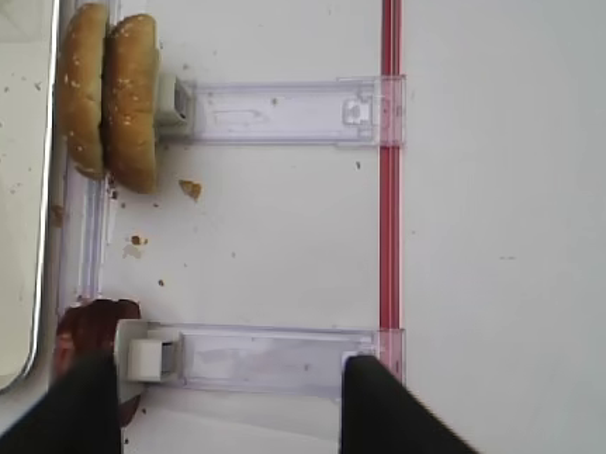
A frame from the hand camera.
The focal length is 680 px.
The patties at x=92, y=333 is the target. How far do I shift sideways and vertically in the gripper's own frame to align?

left: 65 millimeters / down: 95 millimeters

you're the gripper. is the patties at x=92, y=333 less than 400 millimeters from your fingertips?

yes

